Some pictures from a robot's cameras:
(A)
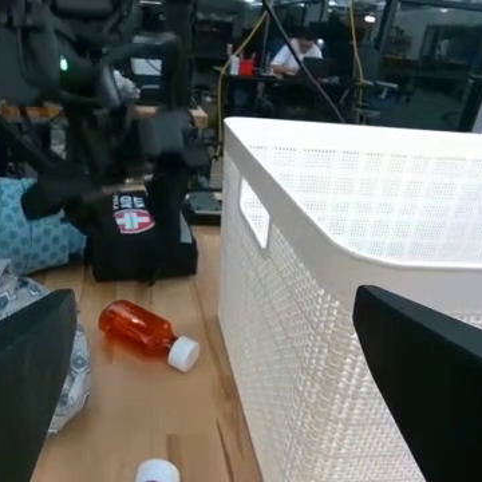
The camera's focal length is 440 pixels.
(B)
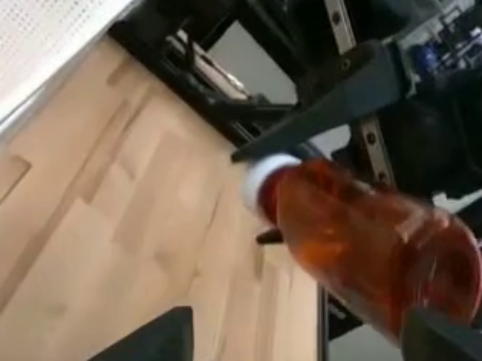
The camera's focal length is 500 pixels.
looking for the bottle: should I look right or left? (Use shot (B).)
right

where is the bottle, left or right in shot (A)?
left

